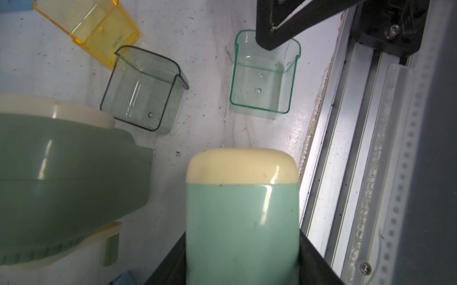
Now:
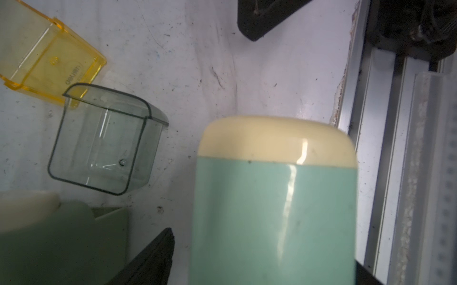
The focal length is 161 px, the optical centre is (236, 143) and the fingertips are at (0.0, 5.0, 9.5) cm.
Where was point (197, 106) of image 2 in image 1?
[212, 76]
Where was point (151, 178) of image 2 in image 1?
[172, 129]
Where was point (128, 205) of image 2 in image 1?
[153, 149]
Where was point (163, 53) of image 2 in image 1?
[187, 32]
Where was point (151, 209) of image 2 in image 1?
[171, 153]
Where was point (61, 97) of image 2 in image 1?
[106, 58]
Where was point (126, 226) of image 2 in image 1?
[151, 162]
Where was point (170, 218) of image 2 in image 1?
[185, 161]
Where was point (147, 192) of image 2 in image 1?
[168, 140]
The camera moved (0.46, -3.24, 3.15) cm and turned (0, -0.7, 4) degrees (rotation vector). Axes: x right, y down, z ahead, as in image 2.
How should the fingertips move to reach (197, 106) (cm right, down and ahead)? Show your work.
Same point in image 1: (212, 76)
Lens distortion: small, but non-square pixels can throw off triangulation
Depth ≈ 12.5 cm
Right of the camera ≈ -3.0 cm
Down from the camera ≈ -2.7 cm
Offset = (right, down, depth) - fingertips = (-3.0, -2.7, 12.5) - (0.0, 5.0, 9.5) = (-3.0, -7.7, 3.0) cm
If I closed now, would that point be between the fingertips? no
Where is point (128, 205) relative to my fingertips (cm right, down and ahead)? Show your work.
Same point in image 1: (153, 149)
Lens distortion: small
Corrected for the turn = (153, 149) rotated by (0, 0.7, -4) degrees = (156, 155)
Disparity in y = 155 - 205 = -50 px
Pixels from centre = 155 - 143 = 12 px
Depth = (focal length × move down - pixels from centre × move ahead) / disparity = (161 × (-3.24) - 12 × 3.15) / (-50) = (-521.64 - 37.8) / (-50) = -559.44 / (-50) = 11.2 cm
Right of the camera ≈ -7.6 cm
Down from the camera ≈ 4.1 cm
Offset = (right, down, depth) - fingertips = (-7.6, 4.1, 11.2) - (0.0, 5.0, 9.5) = (-7.6, -0.9, 1.7) cm
If I closed now, would that point be between the fingertips? no
